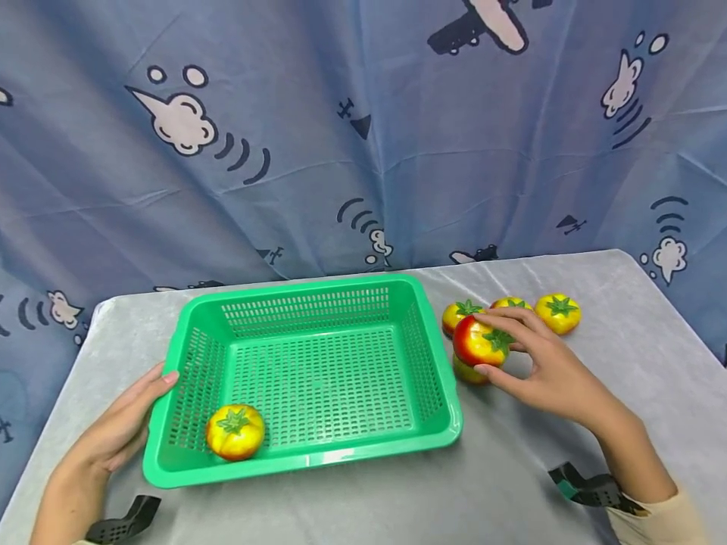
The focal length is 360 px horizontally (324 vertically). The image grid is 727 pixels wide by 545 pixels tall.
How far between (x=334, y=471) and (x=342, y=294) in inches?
10.75

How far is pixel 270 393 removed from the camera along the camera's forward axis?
542mm

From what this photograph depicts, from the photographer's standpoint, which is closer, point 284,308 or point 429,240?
point 284,308

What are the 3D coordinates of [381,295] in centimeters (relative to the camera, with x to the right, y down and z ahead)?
(2.9, 4.0, 57.4)

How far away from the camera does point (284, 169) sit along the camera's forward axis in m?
0.523

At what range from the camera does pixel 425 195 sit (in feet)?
1.971

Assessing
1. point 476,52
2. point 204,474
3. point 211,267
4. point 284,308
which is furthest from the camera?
point 211,267

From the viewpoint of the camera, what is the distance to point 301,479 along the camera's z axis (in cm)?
45.9

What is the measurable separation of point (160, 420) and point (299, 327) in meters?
0.234

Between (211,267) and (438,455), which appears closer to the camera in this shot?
(438,455)

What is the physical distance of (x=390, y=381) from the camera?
53.8 cm

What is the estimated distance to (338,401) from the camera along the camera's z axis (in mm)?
525

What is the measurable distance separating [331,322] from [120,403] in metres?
0.291

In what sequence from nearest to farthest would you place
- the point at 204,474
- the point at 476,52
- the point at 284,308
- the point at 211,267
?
1. the point at 204,474
2. the point at 476,52
3. the point at 284,308
4. the point at 211,267

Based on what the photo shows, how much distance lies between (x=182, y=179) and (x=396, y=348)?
0.411 m

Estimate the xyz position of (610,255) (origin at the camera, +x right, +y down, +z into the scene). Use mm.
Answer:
(484, -37, 689)

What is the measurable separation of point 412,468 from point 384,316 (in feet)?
0.780

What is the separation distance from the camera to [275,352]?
1.920 feet

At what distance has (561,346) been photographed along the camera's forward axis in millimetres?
370

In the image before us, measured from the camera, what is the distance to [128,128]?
0.438 meters

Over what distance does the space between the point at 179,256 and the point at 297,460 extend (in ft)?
1.381

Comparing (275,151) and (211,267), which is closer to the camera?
(275,151)

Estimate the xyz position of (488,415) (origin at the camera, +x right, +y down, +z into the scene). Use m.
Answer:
(0.177, 0.224, 0.505)
